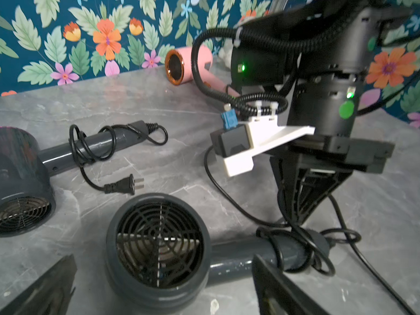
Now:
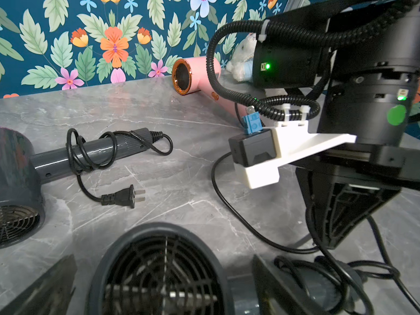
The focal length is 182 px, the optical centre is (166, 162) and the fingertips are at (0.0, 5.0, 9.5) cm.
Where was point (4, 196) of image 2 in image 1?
[19, 189]
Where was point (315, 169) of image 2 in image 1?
[284, 157]
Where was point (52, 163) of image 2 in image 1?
[58, 157]
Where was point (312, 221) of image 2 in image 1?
[283, 202]
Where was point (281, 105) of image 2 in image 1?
[254, 102]
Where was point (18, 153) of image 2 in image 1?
[26, 149]
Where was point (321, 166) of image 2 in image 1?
[288, 155]
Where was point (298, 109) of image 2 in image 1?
[269, 105]
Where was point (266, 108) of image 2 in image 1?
[241, 105]
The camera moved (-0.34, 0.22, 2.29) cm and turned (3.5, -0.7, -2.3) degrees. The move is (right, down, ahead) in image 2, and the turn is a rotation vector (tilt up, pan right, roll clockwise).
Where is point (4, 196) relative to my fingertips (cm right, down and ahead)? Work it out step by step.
Match in image 1: (19, 189)
Lens distortion: small
With the camera's turn undone = (19, 189) rotated by (-3.5, 0.7, 2.3) degrees = (20, 194)
Disparity in x = 20 - 4 = 16 px
Pixels from centre = 20 - 166 = -146 px
Depth = (focal length * move right - pixels from centre * move ahead) / disparity = (182 * (-0.34) - (-146) * 2.29) / 16 = (-61.88 - (-334.34)) / 16 = 272.46 / 16 = 17.0 cm
Right of the camera ~ -15.2 cm
Down from the camera ~ 3.0 cm
From the fingertips = (right, down, depth) - fingertips = (-15.2, 3.0, 17.0) - (0.0, 5.0, 9.5) = (-15.2, -2.0, 7.5) cm
Between the fingers? no
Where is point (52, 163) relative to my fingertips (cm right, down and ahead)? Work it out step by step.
Match in image 1: (58, 157)
Lens distortion: small
With the camera's turn undone = (58, 157) rotated by (-3.5, 0.7, 2.3) degrees = (61, 164)
Disparity in x = 61 - 52 = 9 px, too small to triangulate
Depth ~ 22.0 cm
Right of the camera = (x - centre x) * depth / focal length = (52 - 166) * 22.0 / 182 = -13.8 cm
Down from the camera = (y - centre y) * depth / focal length = (163 - 162) * 22.0 / 182 = 0.1 cm
From the fingertips = (right, down, depth) - fingertips = (-13.8, 0.1, 22.0) - (0.0, 5.0, 9.5) = (-13.8, -4.9, 12.5) cm
Between the fingers? no
